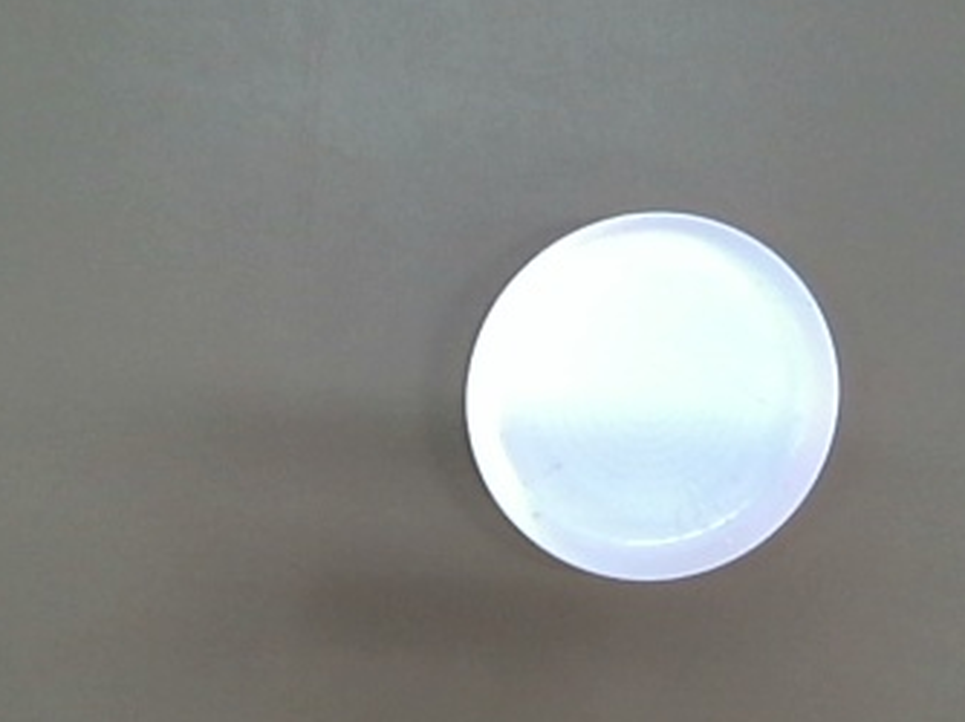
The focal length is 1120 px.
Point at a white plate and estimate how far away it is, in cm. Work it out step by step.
Pixel: (654, 362)
Opposite edges: (466, 397), (836, 397)
Size in pixels = 836 − 466 = 370 px
Actual size ≈ 18.5 cm
Depth = focal length × actual size / size in pixels = 1120 × 18.5 / 370 = 56.0 cm
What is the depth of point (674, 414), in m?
0.573
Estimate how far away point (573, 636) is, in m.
0.595
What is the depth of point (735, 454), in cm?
57.7
